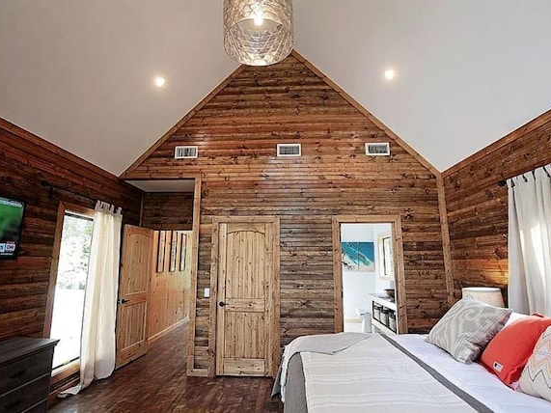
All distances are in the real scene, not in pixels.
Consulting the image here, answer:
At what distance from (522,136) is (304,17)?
2895 mm

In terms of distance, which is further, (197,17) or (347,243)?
(347,243)

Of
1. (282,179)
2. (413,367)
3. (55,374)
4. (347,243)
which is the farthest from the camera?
(347,243)

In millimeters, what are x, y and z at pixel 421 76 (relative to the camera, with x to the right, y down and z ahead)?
(1696, -1513, 3748)

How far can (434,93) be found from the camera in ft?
12.4

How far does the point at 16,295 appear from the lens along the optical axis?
3.10 meters

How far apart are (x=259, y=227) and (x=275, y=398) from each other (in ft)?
7.22

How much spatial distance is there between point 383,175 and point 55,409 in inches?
195

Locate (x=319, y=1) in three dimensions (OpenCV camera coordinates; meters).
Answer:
(0.52, -2.43, 3.79)

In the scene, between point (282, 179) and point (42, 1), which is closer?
point (42, 1)

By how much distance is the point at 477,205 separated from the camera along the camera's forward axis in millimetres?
4008

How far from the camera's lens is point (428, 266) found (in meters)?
4.66

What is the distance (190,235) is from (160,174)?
170 inches

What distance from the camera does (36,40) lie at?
106 inches

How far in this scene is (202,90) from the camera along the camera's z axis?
478cm

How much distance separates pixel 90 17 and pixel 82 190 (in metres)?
2.11

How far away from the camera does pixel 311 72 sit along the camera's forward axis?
16.6 feet

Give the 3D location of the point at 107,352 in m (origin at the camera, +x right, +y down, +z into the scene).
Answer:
(-2.26, 1.97, 4.24)

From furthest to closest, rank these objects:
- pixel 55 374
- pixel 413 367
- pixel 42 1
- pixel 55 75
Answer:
pixel 55 374 > pixel 55 75 > pixel 42 1 > pixel 413 367

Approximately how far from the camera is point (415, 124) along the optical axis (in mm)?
4423

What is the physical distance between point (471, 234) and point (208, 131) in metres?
3.96

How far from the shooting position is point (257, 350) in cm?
447

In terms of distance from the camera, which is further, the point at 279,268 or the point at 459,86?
the point at 279,268
